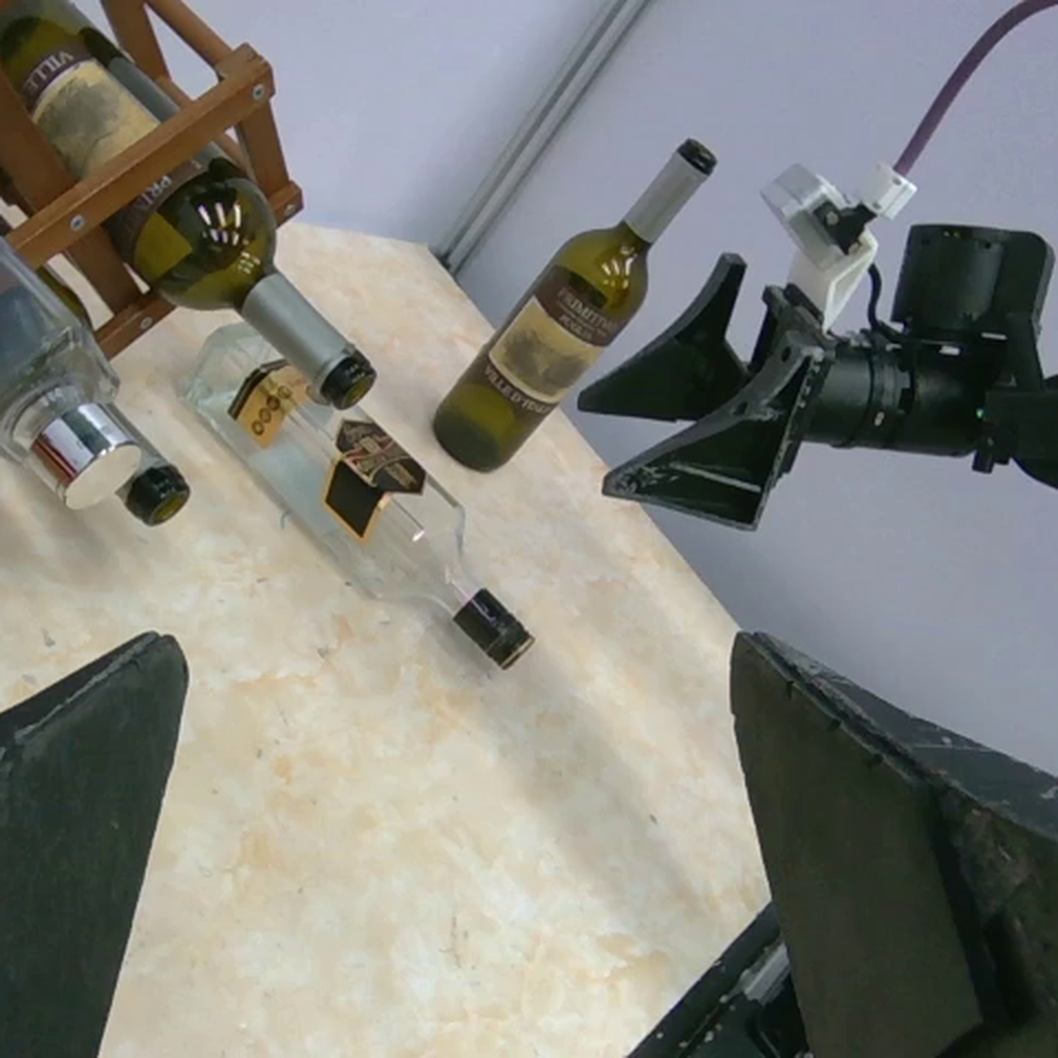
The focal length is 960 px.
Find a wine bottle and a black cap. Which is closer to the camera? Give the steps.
Wine bottle: at (192, 236), depth ≈ 45.6 cm
Black cap: at (486, 618), depth ≈ 58.9 cm
Compare the depths: 45.6 < 58.9
Answer: wine bottle
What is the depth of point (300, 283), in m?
0.828
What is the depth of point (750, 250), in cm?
90.4
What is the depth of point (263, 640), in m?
0.532
